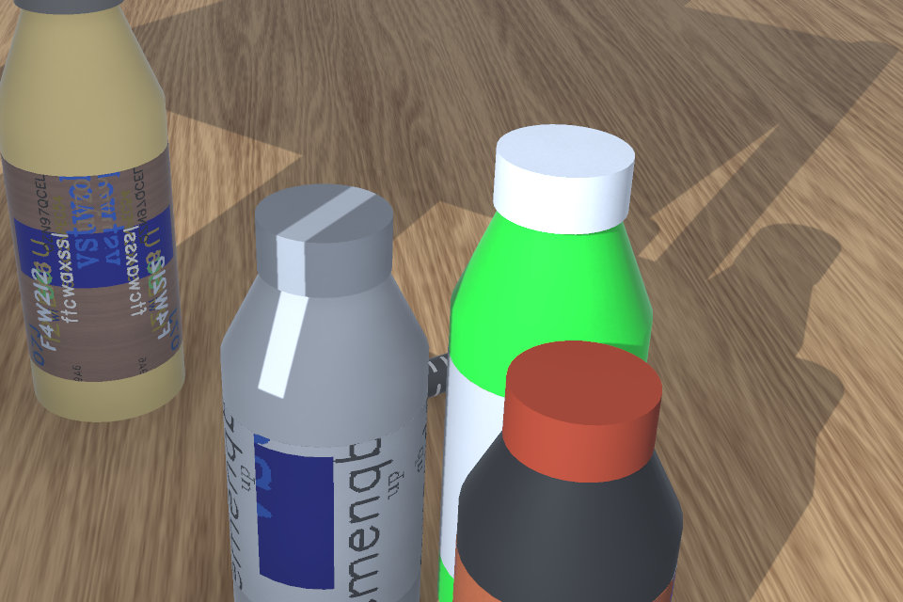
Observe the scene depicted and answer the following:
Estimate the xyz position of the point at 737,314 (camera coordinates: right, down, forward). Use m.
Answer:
(0.107, 0.005, 0.473)

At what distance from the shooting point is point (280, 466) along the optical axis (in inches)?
11.10

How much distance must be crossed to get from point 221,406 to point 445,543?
4.60 inches

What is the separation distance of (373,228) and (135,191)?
0.123 meters

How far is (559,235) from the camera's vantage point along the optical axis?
27.1 centimetres

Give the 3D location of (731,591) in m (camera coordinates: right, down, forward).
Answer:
(0.075, 0.078, 0.341)

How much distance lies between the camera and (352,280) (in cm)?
27.0

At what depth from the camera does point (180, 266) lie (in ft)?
1.601

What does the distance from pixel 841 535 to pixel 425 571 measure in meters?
0.120

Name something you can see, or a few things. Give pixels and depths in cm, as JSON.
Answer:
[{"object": "bottle", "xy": [571, 486], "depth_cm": 23.9}]

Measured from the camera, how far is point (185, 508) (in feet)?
1.187

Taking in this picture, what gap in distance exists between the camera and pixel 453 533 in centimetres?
31.2

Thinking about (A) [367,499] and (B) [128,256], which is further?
(B) [128,256]

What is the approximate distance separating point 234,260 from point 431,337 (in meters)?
0.094

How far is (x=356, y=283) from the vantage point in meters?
0.271

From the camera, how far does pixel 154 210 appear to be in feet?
1.232

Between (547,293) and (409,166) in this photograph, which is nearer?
(547,293)

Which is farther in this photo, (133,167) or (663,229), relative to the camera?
(663,229)
